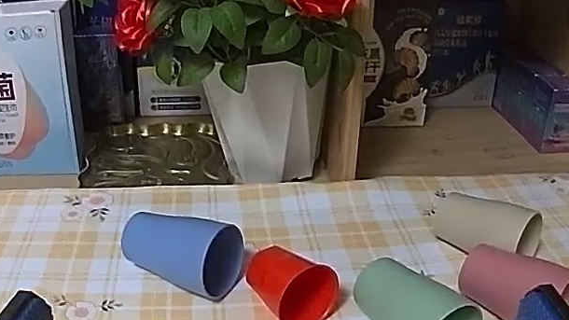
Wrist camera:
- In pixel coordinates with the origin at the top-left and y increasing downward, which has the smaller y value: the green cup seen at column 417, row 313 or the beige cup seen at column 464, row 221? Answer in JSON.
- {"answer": "the beige cup"}
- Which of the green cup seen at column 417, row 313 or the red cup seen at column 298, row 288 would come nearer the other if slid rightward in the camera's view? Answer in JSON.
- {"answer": "the red cup"}
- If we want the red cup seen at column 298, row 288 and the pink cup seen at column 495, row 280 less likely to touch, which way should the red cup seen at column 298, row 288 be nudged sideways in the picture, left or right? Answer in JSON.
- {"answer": "left"}
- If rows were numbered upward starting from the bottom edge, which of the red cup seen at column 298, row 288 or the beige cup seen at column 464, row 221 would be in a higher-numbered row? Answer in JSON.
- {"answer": "the beige cup"}
